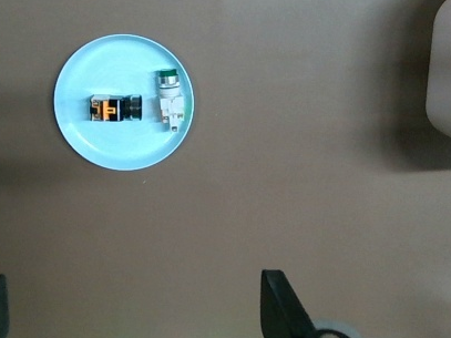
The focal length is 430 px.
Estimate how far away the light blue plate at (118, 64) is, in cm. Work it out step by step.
Actual size ≈ 18.5 cm
Edges: (54, 102), (193, 102)
Apparent size = 193 - 54 = 139 px
Distance from the camera = focal length × actual size / apparent size = 430 × 18.5 / 139 = 57.2 cm
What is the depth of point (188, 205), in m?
0.63
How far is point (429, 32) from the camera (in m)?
0.58
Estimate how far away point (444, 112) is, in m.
0.54
